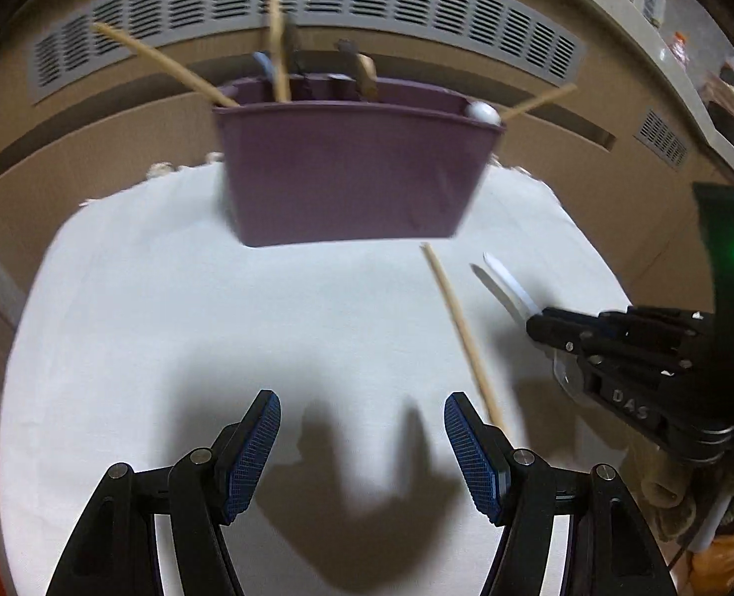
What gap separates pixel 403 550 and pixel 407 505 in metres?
0.02

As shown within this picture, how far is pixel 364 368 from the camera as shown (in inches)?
6.40

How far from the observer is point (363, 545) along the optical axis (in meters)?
0.11

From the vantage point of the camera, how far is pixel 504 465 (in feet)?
0.22

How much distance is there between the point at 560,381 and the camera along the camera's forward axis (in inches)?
6.78

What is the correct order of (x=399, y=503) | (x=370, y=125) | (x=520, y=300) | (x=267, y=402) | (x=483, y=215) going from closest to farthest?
(x=267, y=402)
(x=399, y=503)
(x=370, y=125)
(x=520, y=300)
(x=483, y=215)

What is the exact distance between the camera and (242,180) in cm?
16.2

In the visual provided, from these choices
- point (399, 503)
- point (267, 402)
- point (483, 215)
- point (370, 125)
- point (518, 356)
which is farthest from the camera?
point (483, 215)

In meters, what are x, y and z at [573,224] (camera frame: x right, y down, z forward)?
(0.256, -0.094, 0.309)

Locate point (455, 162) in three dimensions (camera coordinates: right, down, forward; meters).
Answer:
(0.058, -0.090, 0.182)

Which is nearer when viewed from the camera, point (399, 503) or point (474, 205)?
point (399, 503)

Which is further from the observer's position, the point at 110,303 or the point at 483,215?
the point at 483,215

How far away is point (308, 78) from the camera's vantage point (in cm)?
17.9

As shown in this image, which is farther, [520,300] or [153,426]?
[520,300]

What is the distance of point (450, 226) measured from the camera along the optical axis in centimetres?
23.1

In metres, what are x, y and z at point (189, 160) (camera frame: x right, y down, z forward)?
(-0.172, -0.138, 0.242)

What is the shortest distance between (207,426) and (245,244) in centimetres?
12.7

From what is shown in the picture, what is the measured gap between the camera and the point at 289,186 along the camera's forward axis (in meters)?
0.17

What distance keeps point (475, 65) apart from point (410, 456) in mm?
335

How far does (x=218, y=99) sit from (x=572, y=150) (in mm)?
435

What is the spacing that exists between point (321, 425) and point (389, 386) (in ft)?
0.14

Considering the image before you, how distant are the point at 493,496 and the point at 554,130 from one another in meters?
0.42

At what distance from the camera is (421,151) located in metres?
0.17
